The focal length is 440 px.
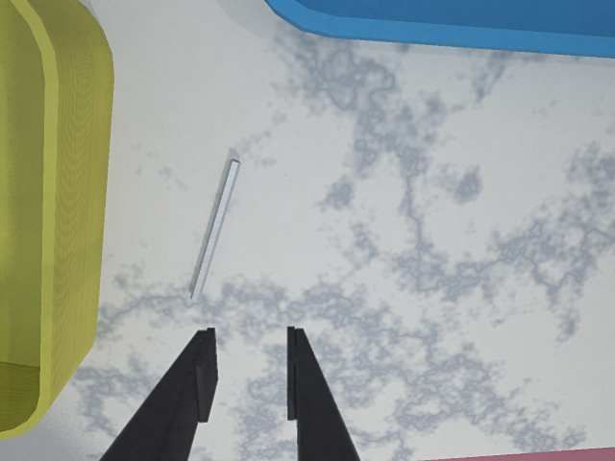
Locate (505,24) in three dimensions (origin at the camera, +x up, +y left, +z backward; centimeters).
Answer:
(9.0, -8.7, -19.1)

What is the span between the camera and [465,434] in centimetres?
28.0

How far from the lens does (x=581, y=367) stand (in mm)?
264

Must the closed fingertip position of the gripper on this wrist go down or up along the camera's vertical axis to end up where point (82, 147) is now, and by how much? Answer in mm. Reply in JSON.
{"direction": "up", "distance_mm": 66}

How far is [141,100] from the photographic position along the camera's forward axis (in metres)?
0.200

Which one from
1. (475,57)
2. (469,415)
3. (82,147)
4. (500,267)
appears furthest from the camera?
(469,415)

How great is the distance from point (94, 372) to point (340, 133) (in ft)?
0.641

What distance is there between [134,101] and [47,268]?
8.3 centimetres

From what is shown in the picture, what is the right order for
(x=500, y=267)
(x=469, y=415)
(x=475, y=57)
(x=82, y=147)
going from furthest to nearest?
1. (x=469, y=415)
2. (x=500, y=267)
3. (x=475, y=57)
4. (x=82, y=147)

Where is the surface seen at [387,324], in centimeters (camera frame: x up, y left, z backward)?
(-5.3, -4.6, -24.8)

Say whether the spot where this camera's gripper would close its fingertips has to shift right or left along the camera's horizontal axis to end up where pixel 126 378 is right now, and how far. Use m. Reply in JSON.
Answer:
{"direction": "left", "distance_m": 0.092}

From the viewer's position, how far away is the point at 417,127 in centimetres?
20.9

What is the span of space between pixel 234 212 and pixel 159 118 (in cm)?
5.7

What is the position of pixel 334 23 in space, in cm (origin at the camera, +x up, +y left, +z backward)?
(8.1, -1.1, -17.1)

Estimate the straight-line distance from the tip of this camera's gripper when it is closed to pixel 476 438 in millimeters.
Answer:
231

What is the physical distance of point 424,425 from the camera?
0.276 m

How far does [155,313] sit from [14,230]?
8.0 centimetres

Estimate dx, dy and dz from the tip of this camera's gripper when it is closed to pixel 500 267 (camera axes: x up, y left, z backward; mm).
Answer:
(12, -120, -122)

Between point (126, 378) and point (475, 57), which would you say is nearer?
point (475, 57)

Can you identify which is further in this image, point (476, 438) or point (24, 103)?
point (476, 438)

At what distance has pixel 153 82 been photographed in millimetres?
197

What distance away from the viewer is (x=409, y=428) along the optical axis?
10.90 inches

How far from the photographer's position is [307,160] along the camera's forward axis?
0.698 feet

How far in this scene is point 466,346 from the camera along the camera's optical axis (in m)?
0.255

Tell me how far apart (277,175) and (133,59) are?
0.082 metres

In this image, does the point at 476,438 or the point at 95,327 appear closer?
the point at 95,327

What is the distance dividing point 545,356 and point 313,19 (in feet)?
0.752
